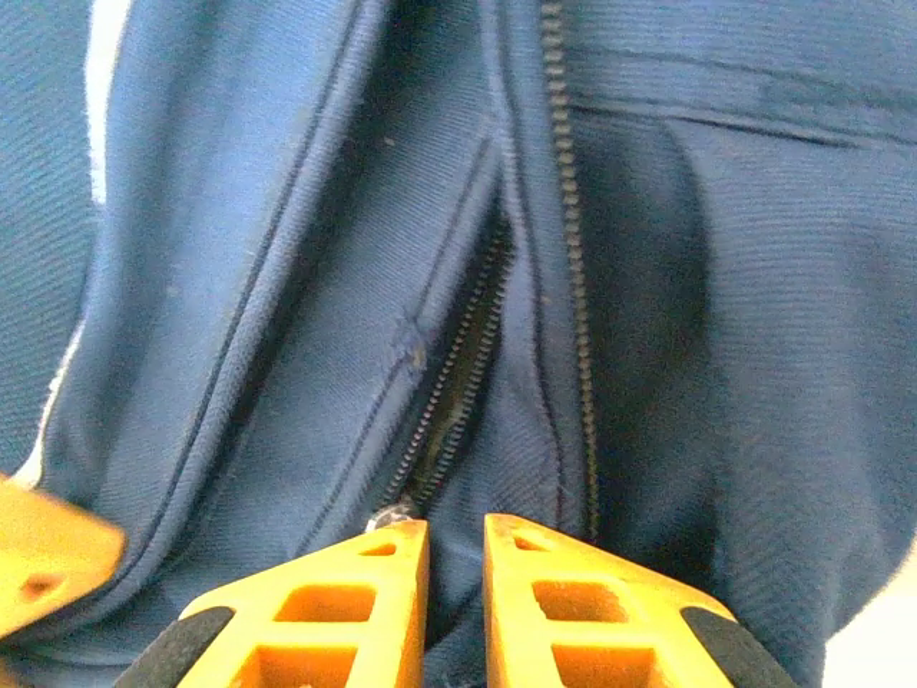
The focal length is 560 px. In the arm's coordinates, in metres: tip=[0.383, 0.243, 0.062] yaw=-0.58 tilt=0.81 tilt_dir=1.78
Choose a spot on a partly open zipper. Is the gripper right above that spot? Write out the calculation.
Partly open zipper: at (456, 377)
Spot straight below the gripper: (468, 555)
Error right in the picture ≈ 0.000 m
Error up in the picture ≈ 0.030 m
Picture right, in the arm's axes = (cos(yaw), sin(yaw)) = (cos(-0.58), sin(-0.58)) = (0.836, -0.548)
Picture up, in the arm's axes = (-sin(yaw), cos(yaw)) = (0.548, 0.836)
Move = error right × picture right + error up × picture up = 0.000 × (0.836, -0.548) + 0.030 × (0.548, 0.836) = (0.016, 0.025) m
Target = tip + move = (0.383, 0.243) + (0.016, 0.025) = (0.399, 0.268) m
Length of the move = √(0.016² + 0.025²) = 0.030 m
Lined up (within 0.02 m)? 0.030 ≥ 0.02, so no
